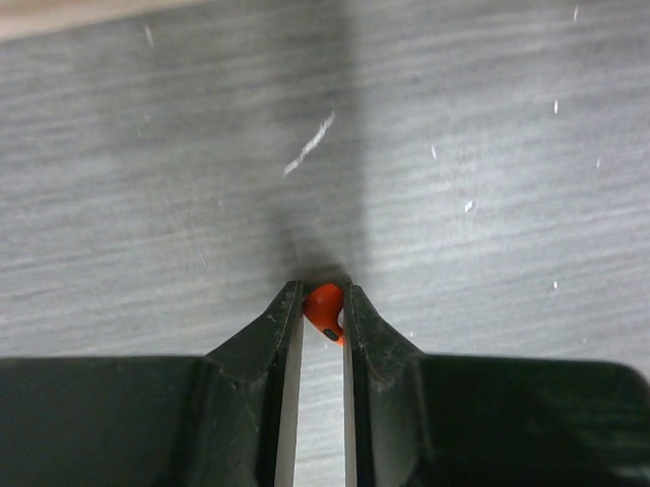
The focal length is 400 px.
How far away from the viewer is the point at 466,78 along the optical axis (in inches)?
4.89

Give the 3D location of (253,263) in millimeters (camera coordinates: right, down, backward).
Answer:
(-26, 6, -145)

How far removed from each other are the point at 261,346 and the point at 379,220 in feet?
0.235

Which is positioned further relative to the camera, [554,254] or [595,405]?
[554,254]

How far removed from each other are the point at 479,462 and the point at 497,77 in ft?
0.411

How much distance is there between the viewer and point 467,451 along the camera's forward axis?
0.099ft

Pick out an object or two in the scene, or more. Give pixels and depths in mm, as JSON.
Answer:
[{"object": "earbud", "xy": [325, 311], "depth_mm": 144}]

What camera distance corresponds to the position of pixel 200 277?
14.5cm

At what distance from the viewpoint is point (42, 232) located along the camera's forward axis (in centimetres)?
13.3

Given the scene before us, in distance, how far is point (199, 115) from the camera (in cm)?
12.2

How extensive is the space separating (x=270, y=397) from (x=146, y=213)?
10.0cm

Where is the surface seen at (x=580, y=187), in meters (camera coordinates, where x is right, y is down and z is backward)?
(0.092, -0.021, -0.142)

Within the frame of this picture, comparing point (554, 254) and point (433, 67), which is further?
point (554, 254)

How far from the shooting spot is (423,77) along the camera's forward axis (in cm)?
12.3

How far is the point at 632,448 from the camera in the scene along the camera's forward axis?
3.0cm

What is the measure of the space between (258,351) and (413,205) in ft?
0.269

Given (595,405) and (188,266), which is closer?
(595,405)

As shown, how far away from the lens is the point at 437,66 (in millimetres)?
122
